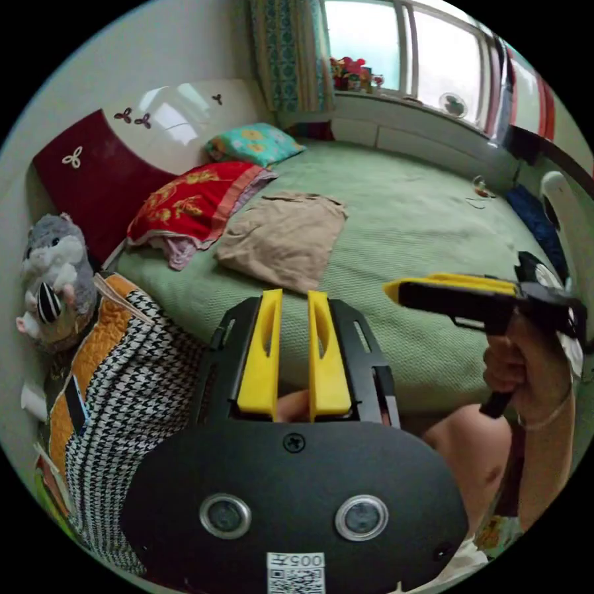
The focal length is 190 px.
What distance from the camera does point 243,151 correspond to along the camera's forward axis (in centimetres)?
92.2

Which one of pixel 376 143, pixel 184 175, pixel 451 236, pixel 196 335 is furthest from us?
pixel 376 143

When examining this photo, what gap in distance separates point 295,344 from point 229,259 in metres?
0.33

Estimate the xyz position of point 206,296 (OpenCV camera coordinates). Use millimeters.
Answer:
(-280, -2, 533)

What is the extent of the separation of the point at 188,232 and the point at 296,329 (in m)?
0.56

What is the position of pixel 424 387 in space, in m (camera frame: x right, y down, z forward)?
(0.329, 0.231, 0.373)

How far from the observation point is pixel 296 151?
48.37 inches

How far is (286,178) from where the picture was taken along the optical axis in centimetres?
97.3

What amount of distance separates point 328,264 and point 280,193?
1.471 ft

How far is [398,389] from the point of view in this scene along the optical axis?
15.52 inches

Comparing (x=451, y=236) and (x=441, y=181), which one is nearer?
(x=451, y=236)

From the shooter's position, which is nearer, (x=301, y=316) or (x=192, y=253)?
(x=301, y=316)

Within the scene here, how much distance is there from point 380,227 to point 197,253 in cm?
69.8

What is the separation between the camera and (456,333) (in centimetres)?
39.7

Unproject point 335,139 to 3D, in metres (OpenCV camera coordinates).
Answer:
(0.410, -1.675, 1.539)

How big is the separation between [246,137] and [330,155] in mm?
671

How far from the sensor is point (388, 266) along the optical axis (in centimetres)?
54.0

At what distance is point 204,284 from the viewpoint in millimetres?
553

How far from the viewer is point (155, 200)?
2.063ft

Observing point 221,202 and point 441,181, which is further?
point 441,181

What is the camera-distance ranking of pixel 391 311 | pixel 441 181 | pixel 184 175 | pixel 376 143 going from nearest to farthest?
pixel 391 311
pixel 184 175
pixel 441 181
pixel 376 143

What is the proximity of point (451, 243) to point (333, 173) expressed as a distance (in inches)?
30.98

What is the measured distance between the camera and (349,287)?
0.52 metres
